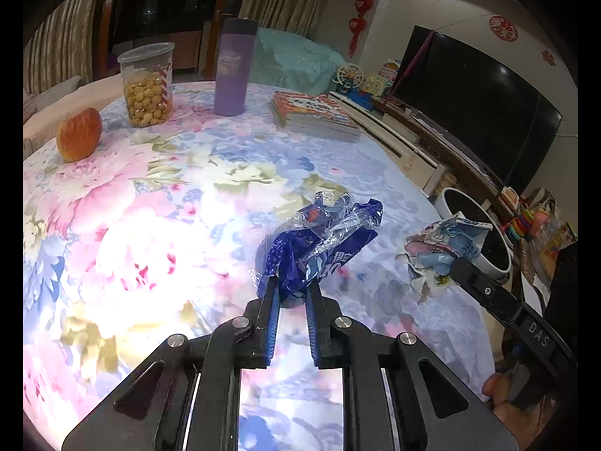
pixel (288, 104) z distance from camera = 14.6 in.
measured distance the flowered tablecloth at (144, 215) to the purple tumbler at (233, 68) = 11.1 in.
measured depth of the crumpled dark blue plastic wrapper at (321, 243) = 4.5 in.
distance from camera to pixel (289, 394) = 4.2 in.
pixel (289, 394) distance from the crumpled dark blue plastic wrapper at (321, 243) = 3.9 in.
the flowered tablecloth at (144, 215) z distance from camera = 6.6 in.
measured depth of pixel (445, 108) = 37.3 in.
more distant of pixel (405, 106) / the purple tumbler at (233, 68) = Pixel (405, 106).
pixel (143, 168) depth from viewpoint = 8.1 in.
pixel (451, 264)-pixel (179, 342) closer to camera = Pixel (179, 342).
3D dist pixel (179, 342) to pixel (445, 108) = 62.8 in.
